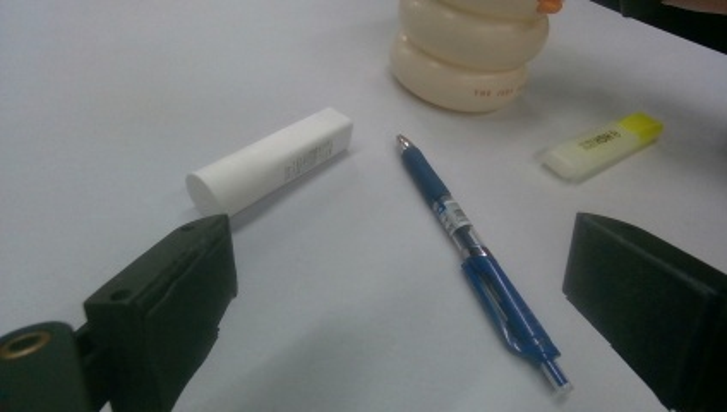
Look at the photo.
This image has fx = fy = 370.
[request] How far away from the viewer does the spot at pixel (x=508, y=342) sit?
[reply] 14.5 cm.
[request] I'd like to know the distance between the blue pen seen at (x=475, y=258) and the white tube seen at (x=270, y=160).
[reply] 10.3 cm.
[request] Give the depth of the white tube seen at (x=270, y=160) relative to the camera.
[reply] 17.2 cm.
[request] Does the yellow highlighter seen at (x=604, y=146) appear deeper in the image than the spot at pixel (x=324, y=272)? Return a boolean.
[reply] True
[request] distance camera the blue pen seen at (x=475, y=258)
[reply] 16.5 cm.
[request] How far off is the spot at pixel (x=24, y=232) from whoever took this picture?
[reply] 15.1 cm.
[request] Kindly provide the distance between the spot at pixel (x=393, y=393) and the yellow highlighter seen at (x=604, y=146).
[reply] 20.8 cm.
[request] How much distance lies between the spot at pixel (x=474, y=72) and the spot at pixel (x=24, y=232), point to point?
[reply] 24.7 cm.
